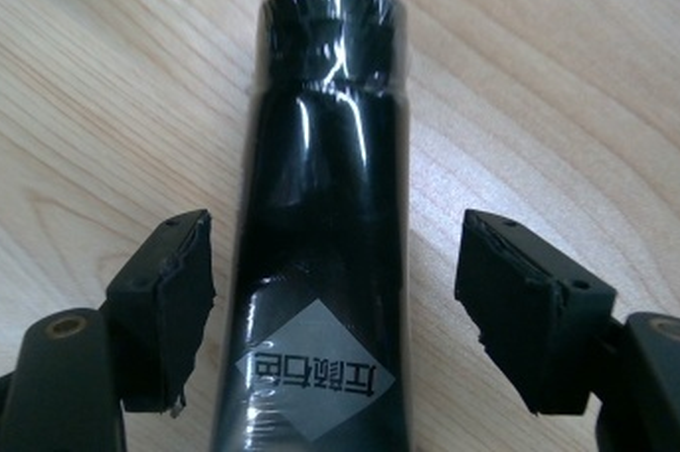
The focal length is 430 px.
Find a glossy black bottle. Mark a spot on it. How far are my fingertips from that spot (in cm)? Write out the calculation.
Where the fingertips would meet: at (331, 239), depth ≈ 11.2 cm
Glossy black bottle: at (315, 362), depth ≈ 8.5 cm
Ahead = object depth - fingertip depth = 8.5 - 11.2 = -2.7 cm
Right of the fingertips ≈ -0.5 cm
Down from the fingertips ≈ 2.3 cm
Total distance = √(ahead² + right² + down²) = √((-2.7)² + (-0.5)² + 2.3²) = 3.6 cm
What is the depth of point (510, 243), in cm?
8.0
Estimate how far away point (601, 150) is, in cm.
12.8
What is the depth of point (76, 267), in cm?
13.0
